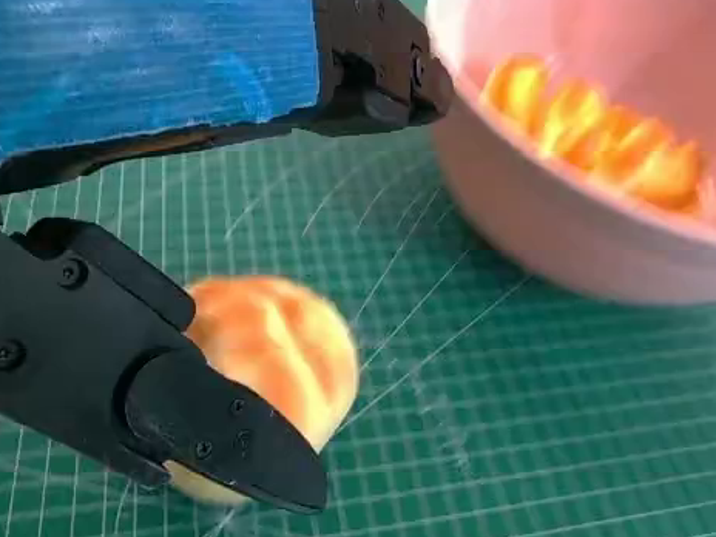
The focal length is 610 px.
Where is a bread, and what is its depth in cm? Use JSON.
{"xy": [272, 335], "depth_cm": 19.0}
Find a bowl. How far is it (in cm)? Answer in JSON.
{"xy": [712, 54], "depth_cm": 31.1}
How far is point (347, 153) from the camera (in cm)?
31.9
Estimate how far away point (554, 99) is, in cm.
28.6
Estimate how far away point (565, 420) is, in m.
0.238
